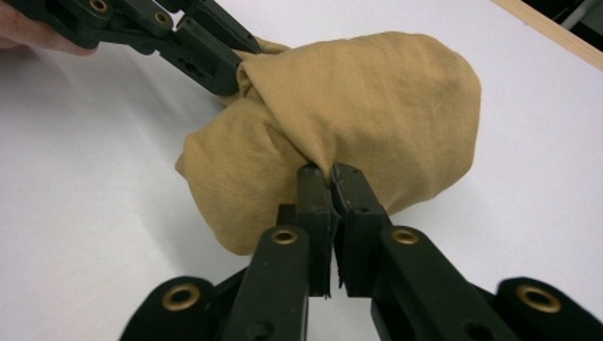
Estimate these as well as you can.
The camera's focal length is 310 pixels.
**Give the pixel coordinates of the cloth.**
370,91

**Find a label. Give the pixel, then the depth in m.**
The camera can't see the label from here.

